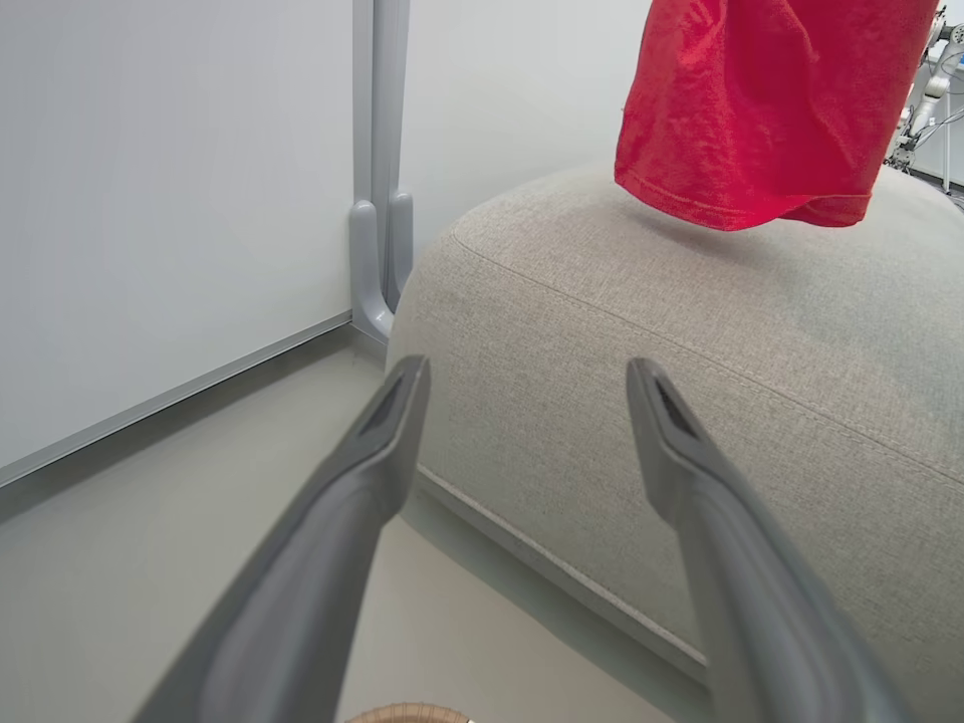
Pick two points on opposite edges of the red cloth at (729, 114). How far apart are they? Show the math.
Physical size ≈ 16.9 cm
Edges: (624, 114), (899, 114)
Apparent size = 899 − 624 = 275 px
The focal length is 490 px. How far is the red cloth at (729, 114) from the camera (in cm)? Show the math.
Depth = focal length × physical size / apparent size = 490 × 16.9 / 275 = 30.1 cm
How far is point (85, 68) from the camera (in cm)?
34.2
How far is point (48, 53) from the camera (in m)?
0.320
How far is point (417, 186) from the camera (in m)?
0.705
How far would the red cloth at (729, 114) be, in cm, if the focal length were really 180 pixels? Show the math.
Depth = focal length × physical size / apparent size = 180 × 16.9 / 275 = 11.1 cm
